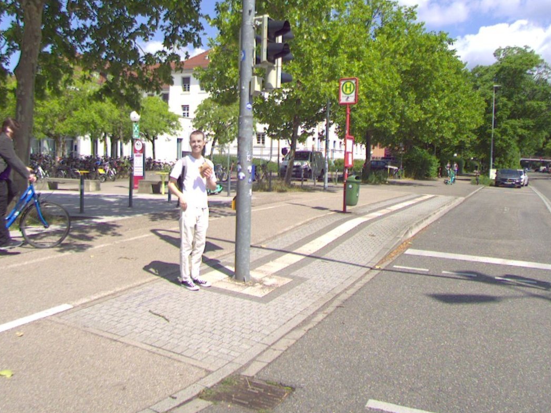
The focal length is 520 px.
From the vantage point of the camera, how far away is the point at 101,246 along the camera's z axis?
784 cm

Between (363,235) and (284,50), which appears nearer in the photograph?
(284,50)

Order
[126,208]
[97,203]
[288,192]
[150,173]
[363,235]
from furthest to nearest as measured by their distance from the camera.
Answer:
1. [150,173]
2. [288,192]
3. [97,203]
4. [126,208]
5. [363,235]

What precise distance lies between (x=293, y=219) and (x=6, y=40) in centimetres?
816

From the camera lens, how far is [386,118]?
29117 millimetres

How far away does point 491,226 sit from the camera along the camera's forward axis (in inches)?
523

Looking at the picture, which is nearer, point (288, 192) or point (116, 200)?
point (116, 200)

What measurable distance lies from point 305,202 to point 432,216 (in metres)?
3.49

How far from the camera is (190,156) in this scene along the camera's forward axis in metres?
6.12

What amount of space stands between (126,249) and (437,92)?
28.8 metres

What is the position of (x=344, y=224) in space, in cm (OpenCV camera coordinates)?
(140, 33, 1095)

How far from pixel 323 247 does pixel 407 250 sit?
160cm

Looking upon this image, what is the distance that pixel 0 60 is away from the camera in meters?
12.5

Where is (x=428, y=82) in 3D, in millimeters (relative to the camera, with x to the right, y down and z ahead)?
(8773, -6951, 30618)

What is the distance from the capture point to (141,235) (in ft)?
28.9

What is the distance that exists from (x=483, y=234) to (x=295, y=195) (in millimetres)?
7045

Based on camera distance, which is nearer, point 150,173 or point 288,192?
point 288,192

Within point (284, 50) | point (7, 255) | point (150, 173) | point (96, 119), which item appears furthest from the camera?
point (150, 173)

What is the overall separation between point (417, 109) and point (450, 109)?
7.11ft

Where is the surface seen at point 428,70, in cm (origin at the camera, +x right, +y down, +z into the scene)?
(921, -797, 3199)

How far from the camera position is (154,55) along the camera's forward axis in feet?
39.4

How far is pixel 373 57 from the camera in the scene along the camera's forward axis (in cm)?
2205

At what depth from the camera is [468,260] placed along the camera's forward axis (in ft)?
28.7
